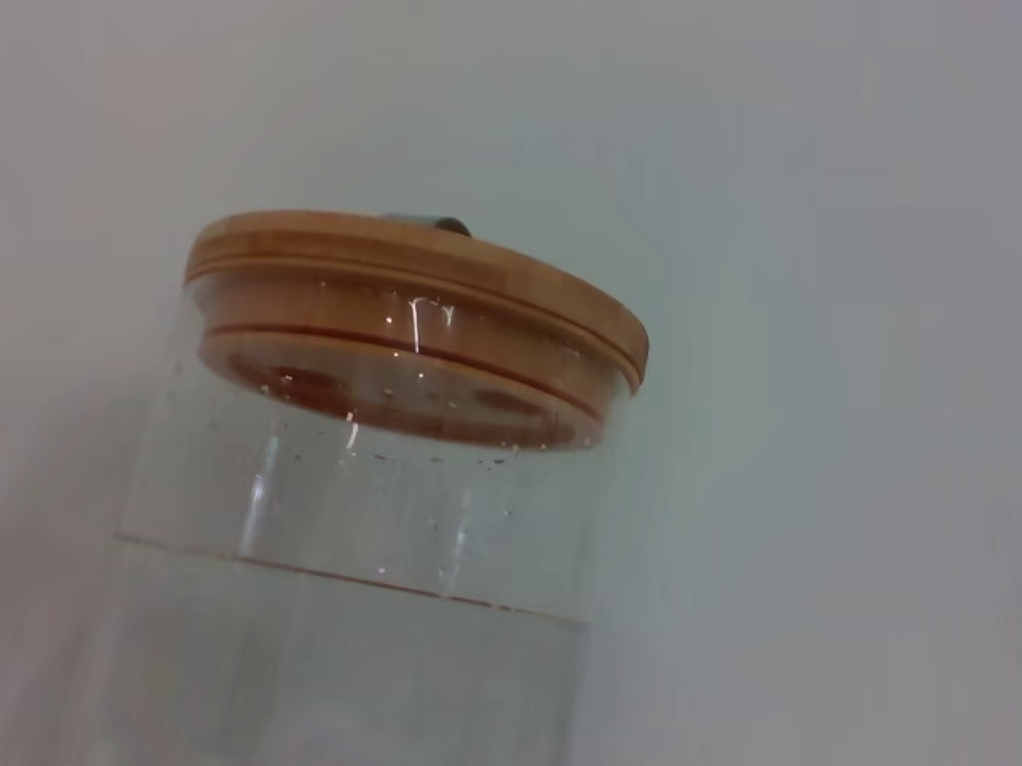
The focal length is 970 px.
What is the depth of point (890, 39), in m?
0.464
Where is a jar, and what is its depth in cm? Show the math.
Location: (400, 466)
Edge pixels: (137, 467), (586, 559)
Size in the image = √((586 - 137)² + (559 - 467)²) = 458 px
Real size ≈ 18.2 cm
Depth = focal length × real size / size in the image = 970 × 18.2 / 458 = 38.5 cm
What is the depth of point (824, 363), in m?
0.437
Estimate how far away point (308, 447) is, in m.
0.354
